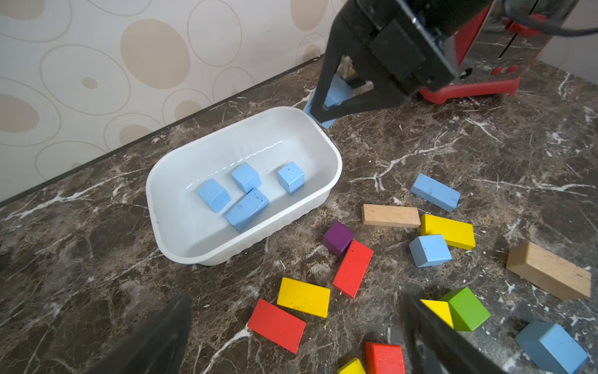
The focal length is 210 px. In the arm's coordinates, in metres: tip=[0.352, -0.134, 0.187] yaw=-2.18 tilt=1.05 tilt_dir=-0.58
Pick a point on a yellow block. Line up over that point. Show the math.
Yellow block: pixel (304, 297)
Where the gripper would land: (305, 320)
Offset right in the image: about 0.000 m
Offset up in the image: about 0.022 m
Image right, in the arm's axes = (cos(yaw), sin(yaw)) = (cos(-2.18), sin(-2.18)) = (-0.572, -0.820)
Image up, in the arm's axes = (-sin(yaw), cos(yaw)) = (0.820, -0.572)
Move = offset right * image right + offset up * image up = 0.000 * (-0.572, -0.820) + 0.022 * (0.820, -0.572) = (0.018, -0.013) m
Goal = tip + move = (0.352, -0.134) + (0.018, -0.013) = (0.370, -0.147) m
Distance to move = sqrt(0.018^2 + (-0.013)^2) = 0.022 m
Lined up before moving (within 0.02 m)? 0.022 >= 0.02, so no
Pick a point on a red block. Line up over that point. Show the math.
Red block: pixel (276, 325)
Where the gripper would land: (305, 320)
Offset right in the image: about -0.031 m
Offset up in the image: about -0.005 m
Image right, in the arm's axes = (cos(yaw), sin(yaw)) = (cos(-2.18), sin(-2.18)) = (-0.572, -0.820)
Image up, in the arm's axes = (-sin(yaw), cos(yaw)) = (0.820, -0.572)
Move = offset right * image right + offset up * image up = -0.031 * (-0.572, -0.820) + (-0.005) * (0.820, -0.572) = (0.014, 0.028) m
Goal = tip + move = (0.352, -0.134) + (0.014, 0.028) = (0.366, -0.106) m
Distance to move = sqrt(0.014^2 + 0.028^2) = 0.031 m
Lined up before moving (within 0.02 m)? 0.031 >= 0.02, so no
